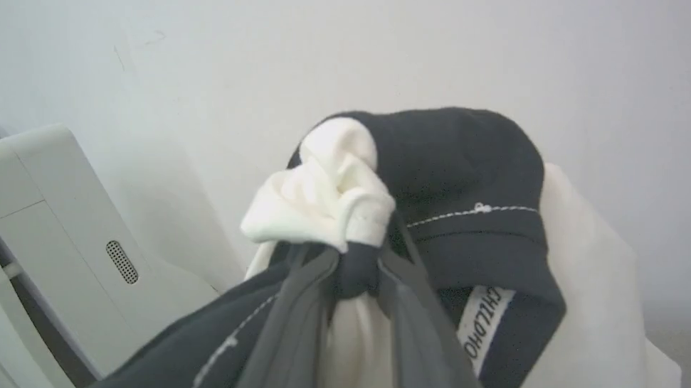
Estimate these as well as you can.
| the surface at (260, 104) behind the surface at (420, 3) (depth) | 18.6 cm |
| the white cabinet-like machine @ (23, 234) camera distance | 48.2 cm |
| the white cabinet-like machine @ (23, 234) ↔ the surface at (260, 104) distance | 37.7 cm |
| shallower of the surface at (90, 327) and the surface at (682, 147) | the surface at (682, 147) |
